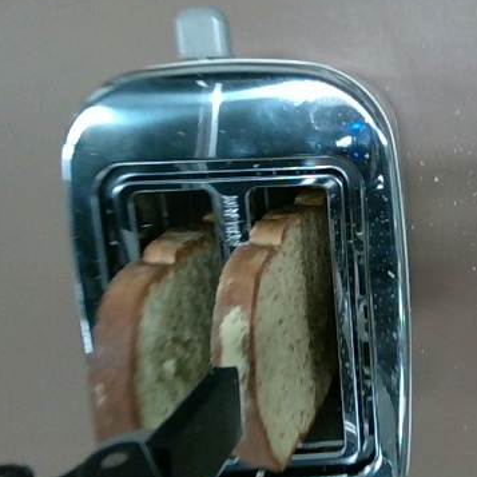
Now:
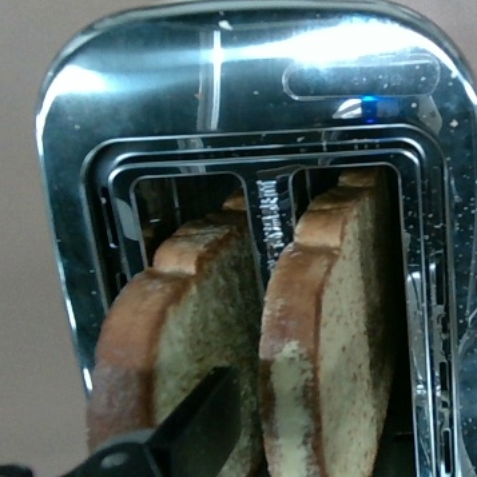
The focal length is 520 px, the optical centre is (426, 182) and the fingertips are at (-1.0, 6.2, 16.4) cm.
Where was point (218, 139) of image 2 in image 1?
[196, 164]
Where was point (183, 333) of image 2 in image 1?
[161, 305]
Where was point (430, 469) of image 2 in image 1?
[355, 431]
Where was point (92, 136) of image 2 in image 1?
[104, 161]
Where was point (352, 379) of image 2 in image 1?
[288, 348]
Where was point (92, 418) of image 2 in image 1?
[91, 362]
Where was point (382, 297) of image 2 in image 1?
[326, 294]
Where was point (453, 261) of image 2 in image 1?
[368, 259]
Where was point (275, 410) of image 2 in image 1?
[222, 357]
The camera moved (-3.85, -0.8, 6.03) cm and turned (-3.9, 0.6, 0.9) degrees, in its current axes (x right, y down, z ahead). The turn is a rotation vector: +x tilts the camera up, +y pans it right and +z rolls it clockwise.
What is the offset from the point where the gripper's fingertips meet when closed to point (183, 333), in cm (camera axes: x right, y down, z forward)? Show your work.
Match in image 1: (161, 305)
Lens distortion: small
Corrected for the turn = (161, 305) rotated by (3.9, -0.6, -0.9) degrees = (160, 273)
Parallax in y = 273 - 333 = -60 px
Pixels from centre = 273 - 182 = 91 px
Depth = (focal length · move down - pixels from centre · move ahead) / parallax = (520 · (-0.8) - 91 · 6.03) / (-60) = (-416 - 548.73) / (-60) = -964.73 / (-60) = 16.1 cm
Right of the camera = (x - centre x) · depth / focal length = (183 - 426) · 16.1 / 520 = -7.5 cm
Down from the camera = (y - centre y) · depth / focal length = (333 - 182) · 16.1 / 520 = 4.7 cm
From the fingertips = (right, down, depth) - fingertips = (-7.5, 4.7, 16.1) - (-1.0, 6.2, 16.4) = (-6.5, -1.5, -0.3) cm
Would closing now pinch that exact spot? no
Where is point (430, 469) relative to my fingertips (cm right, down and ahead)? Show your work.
Match in image 1: (355, 431)
Lens distortion: small
Corrected for the turn = (355, 431) rotated by (3.9, -0.6, -0.9) degrees = (355, 390)
Parallax in y = 390 - 469 = -79 px
Pixels from centre = 390 - 182 = 208 px
Depth = (focal length · move down - pixels from centre · move ahead) / parallax = (520 · (-0.8) - 208 · 6.03) / (-79) = (-416 - 1254.24) / (-79) = -1670.24 / (-79) = 21.1 cm
Right of the camera ≈ 0.2 cm
Down from the camera ≈ 11.8 cm
From the fingertips = (right, down, depth) - fingertips = (0.2, 11.8, 21.1) - (-1.0, 6.2, 16.4) = (1.2, 5.6, 4.7) cm
Would closing now pinch that exact spot? no
